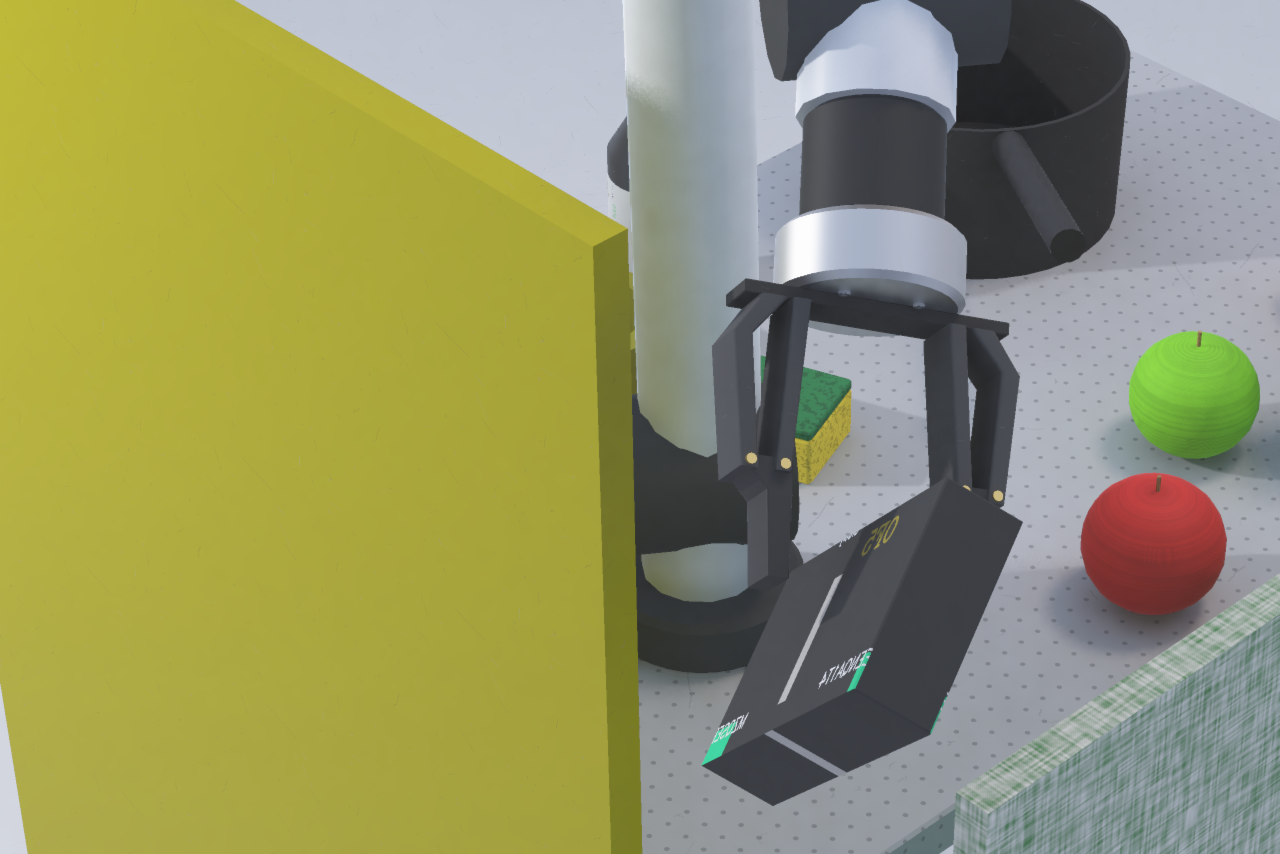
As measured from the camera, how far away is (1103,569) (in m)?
2.034

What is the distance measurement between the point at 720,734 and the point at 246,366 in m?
0.378

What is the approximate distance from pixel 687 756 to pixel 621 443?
43.3 cm

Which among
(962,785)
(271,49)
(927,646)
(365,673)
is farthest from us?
(962,785)

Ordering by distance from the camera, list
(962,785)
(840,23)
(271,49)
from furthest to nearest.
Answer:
(962,785), (271,49), (840,23)

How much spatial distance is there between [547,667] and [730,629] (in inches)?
13.42

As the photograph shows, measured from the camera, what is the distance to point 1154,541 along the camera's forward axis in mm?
2017

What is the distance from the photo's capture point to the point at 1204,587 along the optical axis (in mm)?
2036

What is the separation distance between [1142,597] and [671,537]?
27.3cm

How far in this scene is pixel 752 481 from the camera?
147.6 cm

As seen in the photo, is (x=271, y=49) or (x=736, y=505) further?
(x=736, y=505)

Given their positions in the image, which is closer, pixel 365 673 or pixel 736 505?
pixel 365 673

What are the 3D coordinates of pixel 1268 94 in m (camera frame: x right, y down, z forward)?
(0.687, -0.363, 3.915)

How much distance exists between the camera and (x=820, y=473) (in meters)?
2.181

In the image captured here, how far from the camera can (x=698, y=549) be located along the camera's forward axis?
2.005 meters

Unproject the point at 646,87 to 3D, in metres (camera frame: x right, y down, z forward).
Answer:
(0.003, -0.177, 1.870)

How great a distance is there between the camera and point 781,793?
4.980 ft

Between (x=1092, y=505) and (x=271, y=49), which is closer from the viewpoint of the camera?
(x=271, y=49)

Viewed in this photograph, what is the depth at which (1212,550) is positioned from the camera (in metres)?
2.028

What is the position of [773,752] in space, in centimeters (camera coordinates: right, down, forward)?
(5.5, 13.4, 147.8)

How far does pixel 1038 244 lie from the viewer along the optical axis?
2339 mm

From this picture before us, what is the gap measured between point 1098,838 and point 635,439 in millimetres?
396

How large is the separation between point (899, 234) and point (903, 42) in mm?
90
